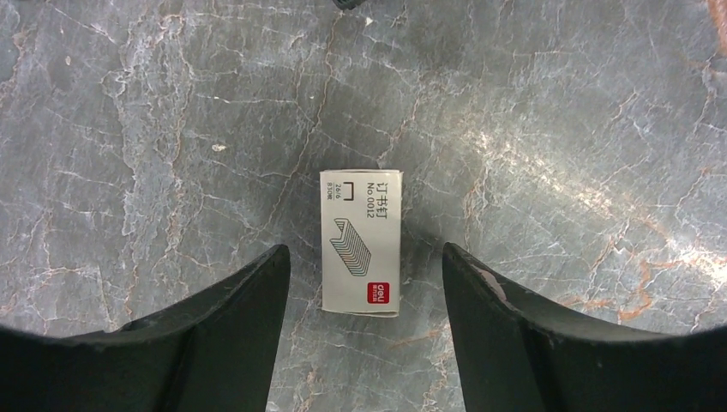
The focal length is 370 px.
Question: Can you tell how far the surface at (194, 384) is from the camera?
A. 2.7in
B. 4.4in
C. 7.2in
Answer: A

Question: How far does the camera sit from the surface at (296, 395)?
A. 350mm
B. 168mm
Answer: B

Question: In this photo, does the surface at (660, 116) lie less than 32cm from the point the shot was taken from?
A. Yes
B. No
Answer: A

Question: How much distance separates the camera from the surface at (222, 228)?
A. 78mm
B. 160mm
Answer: B

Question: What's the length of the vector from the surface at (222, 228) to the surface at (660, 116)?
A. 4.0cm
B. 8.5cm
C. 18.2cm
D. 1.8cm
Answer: C

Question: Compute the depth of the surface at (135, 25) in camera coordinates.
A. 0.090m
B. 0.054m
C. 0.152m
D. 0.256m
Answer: C

